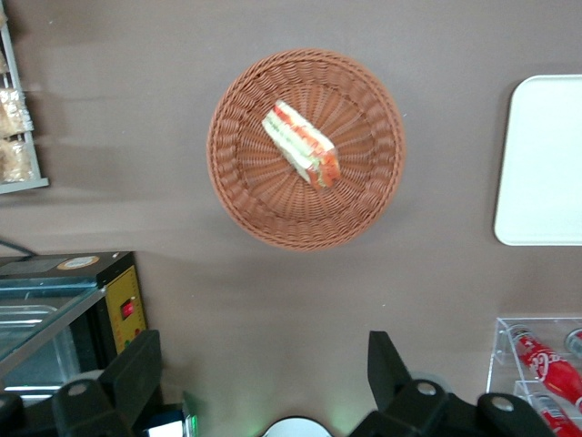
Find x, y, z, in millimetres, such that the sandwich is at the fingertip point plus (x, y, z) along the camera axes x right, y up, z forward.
21, 156, 300
